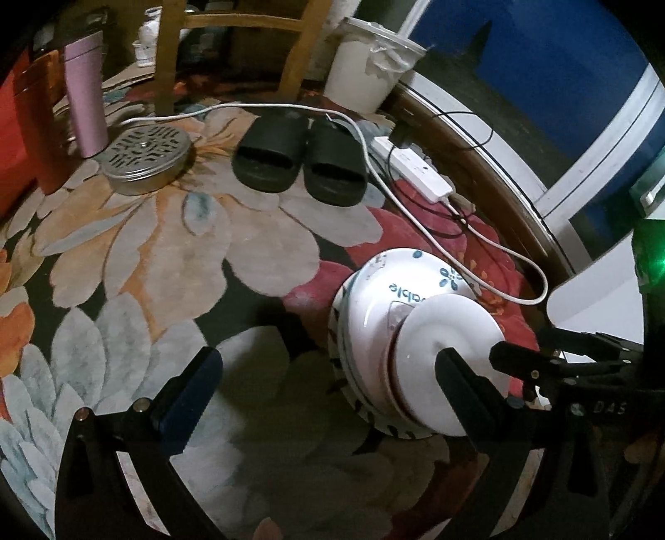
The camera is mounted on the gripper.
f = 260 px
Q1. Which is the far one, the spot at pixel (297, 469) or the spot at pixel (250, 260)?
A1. The spot at pixel (250, 260)

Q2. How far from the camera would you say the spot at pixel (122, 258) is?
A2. 0.211 metres

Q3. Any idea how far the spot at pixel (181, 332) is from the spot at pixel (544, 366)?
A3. 0.277 metres

